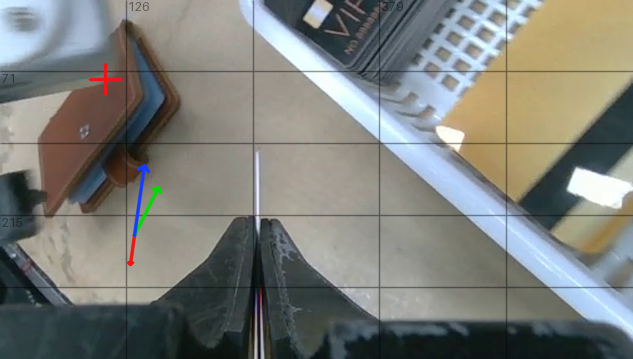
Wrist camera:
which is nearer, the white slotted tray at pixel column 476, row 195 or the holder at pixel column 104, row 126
white slotted tray
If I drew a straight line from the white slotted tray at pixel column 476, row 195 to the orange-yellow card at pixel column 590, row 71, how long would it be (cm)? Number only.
4.9
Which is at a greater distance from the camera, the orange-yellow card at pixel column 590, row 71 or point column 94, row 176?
point column 94, row 176
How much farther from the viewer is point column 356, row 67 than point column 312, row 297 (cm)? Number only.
11.5
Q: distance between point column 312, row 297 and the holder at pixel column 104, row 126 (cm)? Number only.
23.7
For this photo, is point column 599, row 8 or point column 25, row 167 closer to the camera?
point column 599, row 8
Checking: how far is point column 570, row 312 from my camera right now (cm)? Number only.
19.5
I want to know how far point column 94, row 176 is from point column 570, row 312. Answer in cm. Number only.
25.4
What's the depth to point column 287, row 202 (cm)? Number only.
25.9
